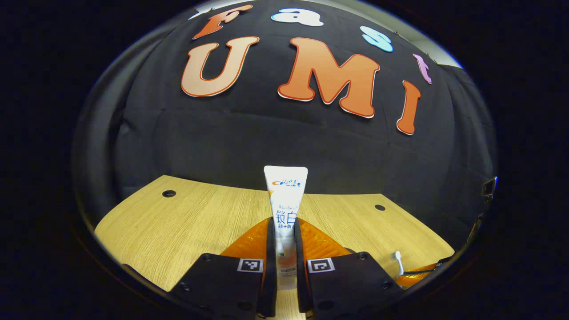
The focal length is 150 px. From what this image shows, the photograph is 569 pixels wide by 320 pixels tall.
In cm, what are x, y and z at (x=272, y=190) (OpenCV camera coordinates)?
(-1.1, 3.1, 13.7)

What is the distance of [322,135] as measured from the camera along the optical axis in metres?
0.51

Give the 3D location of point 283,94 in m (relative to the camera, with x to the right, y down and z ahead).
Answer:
(-0.003, -0.267, 0.433)

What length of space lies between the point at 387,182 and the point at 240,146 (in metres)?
0.76

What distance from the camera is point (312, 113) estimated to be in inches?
18.54

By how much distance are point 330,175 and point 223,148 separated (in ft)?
1.48

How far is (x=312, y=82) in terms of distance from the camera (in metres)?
0.42

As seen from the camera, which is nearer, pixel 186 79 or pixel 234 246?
pixel 234 246

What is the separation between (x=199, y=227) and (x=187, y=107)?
484 millimetres

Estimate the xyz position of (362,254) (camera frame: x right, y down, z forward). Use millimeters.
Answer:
(50, 67, 62)

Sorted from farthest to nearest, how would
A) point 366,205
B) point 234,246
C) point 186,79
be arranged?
point 366,205 → point 186,79 → point 234,246

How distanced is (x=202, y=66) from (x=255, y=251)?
0.64 metres

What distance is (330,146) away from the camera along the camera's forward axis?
1.722ft

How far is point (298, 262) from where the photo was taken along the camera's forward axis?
0.230ft

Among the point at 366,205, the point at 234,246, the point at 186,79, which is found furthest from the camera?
the point at 366,205

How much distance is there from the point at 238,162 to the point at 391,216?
707 millimetres

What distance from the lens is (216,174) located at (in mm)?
543

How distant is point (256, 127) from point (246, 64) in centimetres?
27.9

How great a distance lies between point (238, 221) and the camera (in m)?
0.39

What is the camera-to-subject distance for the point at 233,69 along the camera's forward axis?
1.245 feet

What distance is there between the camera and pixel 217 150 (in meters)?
0.50

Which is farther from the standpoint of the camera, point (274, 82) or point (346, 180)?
point (346, 180)
